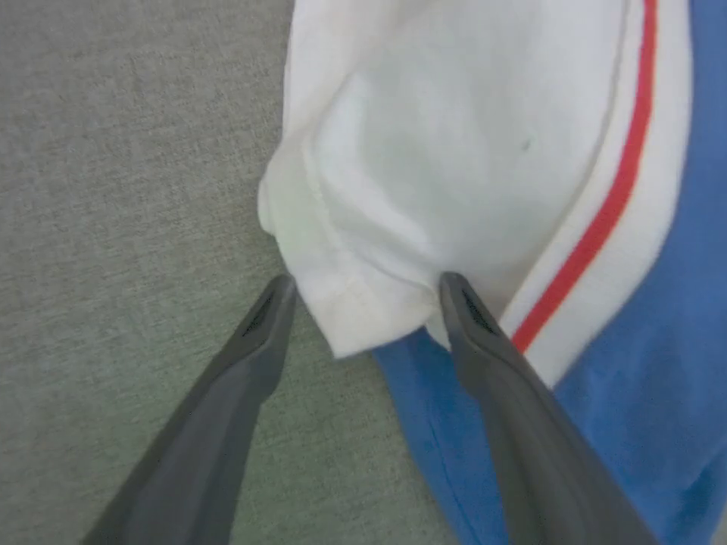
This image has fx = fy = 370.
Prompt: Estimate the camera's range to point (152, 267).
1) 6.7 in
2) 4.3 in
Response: 2) 4.3 in

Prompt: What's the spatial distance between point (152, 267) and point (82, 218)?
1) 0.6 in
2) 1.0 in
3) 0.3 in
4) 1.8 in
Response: 2) 1.0 in

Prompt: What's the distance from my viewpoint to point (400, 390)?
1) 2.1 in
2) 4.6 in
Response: 2) 4.6 in

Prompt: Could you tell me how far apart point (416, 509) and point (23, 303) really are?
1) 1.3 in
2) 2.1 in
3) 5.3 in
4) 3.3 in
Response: 3) 5.3 in

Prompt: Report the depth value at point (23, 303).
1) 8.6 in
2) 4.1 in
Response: 2) 4.1 in

